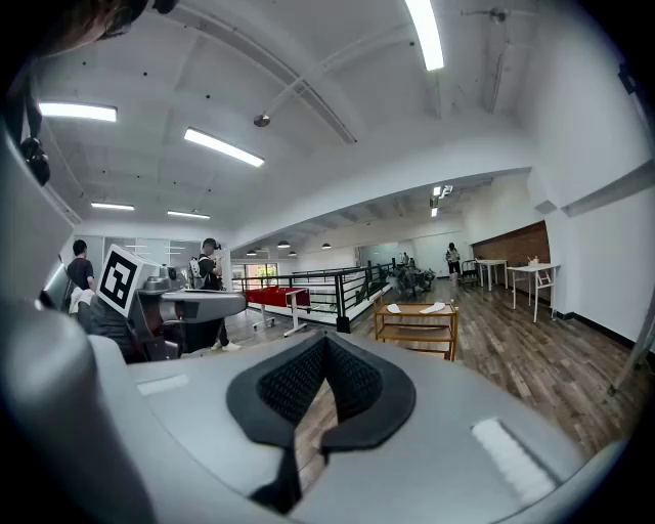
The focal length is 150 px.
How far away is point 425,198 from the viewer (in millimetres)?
5116

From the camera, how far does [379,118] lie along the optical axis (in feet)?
6.677

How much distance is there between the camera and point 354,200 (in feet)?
8.368

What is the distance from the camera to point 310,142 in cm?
271.5

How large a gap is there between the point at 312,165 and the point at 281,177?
3.361ft

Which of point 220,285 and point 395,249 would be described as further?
point 395,249

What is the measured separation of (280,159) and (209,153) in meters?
1.603

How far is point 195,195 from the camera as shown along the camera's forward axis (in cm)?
382.8

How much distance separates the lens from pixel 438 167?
176.7cm

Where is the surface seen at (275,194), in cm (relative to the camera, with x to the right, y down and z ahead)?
(-138.9, -159.5, 381.5)

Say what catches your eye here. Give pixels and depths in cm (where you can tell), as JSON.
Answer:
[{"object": "wooden three-tier shelf", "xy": [415, 320]}, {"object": "white slippers", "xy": [436, 307], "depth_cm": 110.4}]

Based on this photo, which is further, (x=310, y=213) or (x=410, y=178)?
(x=310, y=213)

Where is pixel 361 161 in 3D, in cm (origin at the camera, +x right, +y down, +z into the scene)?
(59.9, -167.8, 247.2)

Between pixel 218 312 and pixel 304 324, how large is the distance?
287.5cm

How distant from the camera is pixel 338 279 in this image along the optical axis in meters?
2.827

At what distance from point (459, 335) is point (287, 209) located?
13.251ft

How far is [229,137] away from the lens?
86.22 inches

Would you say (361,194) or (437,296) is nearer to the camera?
(361,194)
